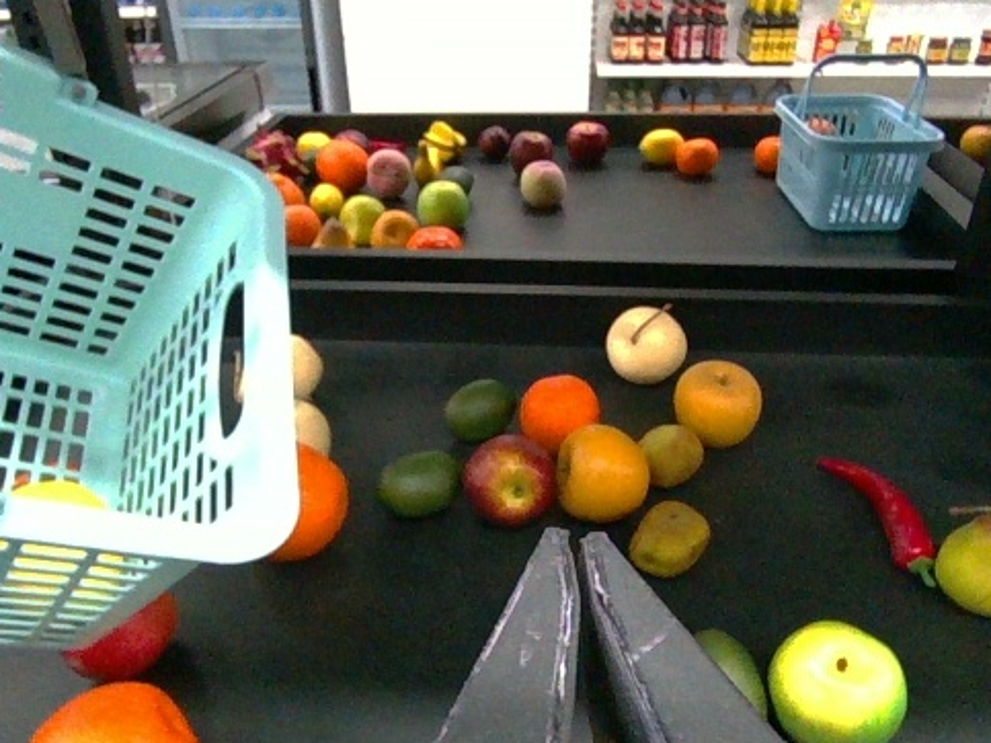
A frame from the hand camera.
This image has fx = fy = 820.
Would a gripper starting at the left edge of the image have less or more risk of hitting the pear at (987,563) than one at the right edge?
Answer: less
A pointer held at the red apple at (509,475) should indicate the red chilli. Which way in the image does it aim horizontally, left or right?
Answer: right
Which side edge of the image is the pear close to, left or right?
Answer: right
If this photo were rotated 90 degrees counterclockwise, would the red chilli end up above or below the red apple?
Answer: above
If an object sitting exactly at the photo's centre swapped places with the basket at (58,253), which way would that object move, left or right?
Answer: left
